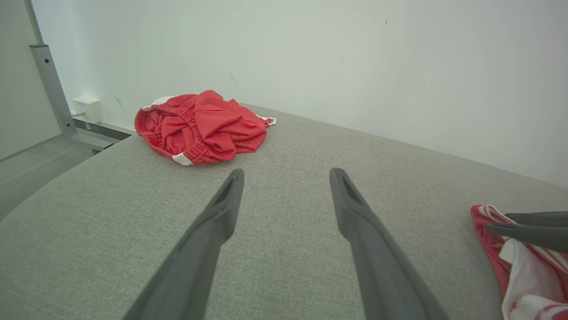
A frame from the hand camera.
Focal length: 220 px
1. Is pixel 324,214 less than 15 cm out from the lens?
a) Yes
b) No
b
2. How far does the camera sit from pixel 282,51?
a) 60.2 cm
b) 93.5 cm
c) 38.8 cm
a
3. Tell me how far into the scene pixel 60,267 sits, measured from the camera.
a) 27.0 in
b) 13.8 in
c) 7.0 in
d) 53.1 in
c
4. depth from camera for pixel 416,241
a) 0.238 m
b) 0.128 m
a
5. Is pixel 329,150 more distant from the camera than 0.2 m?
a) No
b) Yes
b
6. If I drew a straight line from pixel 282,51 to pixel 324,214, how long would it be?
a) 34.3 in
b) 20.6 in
b
